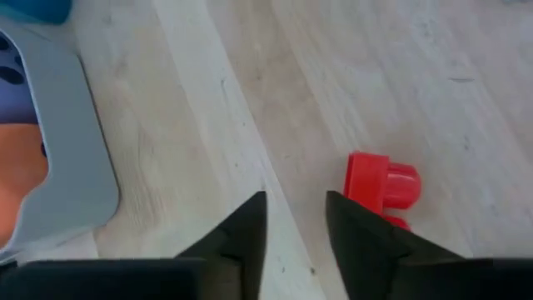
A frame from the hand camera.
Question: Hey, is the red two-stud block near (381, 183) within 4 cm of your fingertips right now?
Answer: No.

